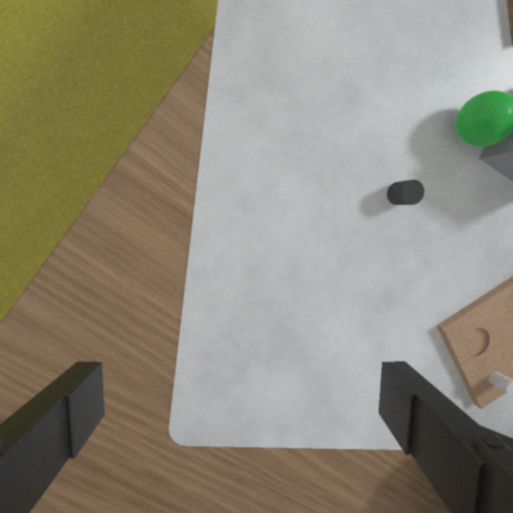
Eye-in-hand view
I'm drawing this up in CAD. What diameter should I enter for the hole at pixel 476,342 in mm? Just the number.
27
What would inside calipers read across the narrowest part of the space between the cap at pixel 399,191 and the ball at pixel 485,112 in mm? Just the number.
50
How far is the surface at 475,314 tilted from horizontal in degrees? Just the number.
1
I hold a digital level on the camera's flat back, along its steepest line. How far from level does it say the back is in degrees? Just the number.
12
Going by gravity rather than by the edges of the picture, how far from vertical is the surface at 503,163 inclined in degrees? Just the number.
0
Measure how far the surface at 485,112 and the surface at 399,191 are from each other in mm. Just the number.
78
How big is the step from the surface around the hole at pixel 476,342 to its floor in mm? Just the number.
3
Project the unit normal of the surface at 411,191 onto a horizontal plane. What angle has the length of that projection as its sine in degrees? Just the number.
0
